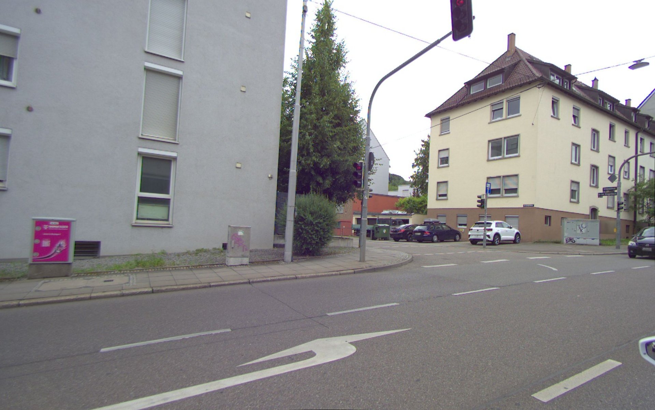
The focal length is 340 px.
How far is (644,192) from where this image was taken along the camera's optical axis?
98.9 ft

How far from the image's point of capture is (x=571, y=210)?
26.8 m

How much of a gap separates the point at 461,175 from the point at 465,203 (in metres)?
2.36

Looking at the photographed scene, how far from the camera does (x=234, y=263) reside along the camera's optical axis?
9478 mm

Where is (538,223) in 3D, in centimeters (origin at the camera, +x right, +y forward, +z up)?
(1500, 2418, -115)

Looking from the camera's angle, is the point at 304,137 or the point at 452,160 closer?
the point at 304,137

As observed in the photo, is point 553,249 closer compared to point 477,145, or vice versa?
point 553,249

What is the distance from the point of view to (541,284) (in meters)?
7.60

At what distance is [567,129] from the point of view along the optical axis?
86.5 feet

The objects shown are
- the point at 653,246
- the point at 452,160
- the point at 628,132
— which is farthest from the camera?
the point at 628,132

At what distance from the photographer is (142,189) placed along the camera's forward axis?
1112cm

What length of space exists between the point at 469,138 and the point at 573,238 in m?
10.6

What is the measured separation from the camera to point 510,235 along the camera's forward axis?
2292 centimetres

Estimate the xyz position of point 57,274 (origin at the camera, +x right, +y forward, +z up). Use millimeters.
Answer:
(-6143, 7575, -1441)

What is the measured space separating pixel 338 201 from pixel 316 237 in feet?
15.9

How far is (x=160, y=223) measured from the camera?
1117cm

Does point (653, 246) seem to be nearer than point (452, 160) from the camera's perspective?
Yes

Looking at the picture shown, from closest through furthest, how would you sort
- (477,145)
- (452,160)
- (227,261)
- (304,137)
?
(227,261), (304,137), (477,145), (452,160)

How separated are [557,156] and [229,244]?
2630 cm

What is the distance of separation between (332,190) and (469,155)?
18.4m

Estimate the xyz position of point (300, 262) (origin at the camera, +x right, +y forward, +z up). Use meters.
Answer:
(-0.89, 10.15, -1.59)

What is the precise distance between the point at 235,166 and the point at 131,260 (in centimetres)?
469

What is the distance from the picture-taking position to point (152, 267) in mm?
8673
